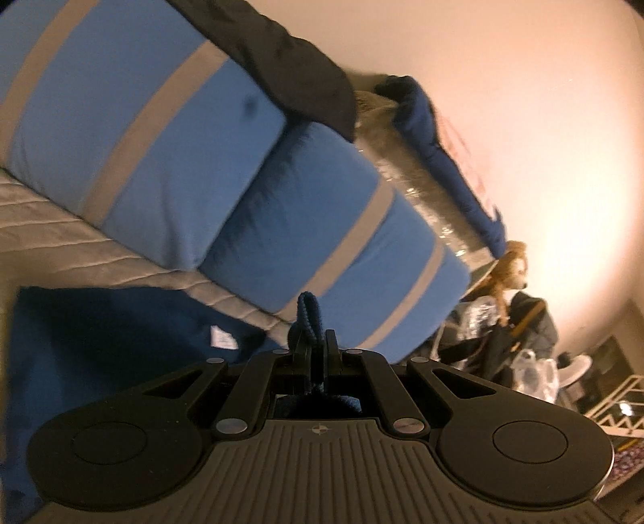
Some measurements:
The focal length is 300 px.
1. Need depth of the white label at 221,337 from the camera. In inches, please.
Around 15.8 in.
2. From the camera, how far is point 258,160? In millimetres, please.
Around 400 mm.
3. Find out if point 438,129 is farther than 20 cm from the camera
yes
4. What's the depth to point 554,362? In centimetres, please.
About 79.3 cm from the camera.
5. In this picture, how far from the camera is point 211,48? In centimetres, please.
28.2 cm from the camera.
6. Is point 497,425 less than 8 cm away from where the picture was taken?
yes
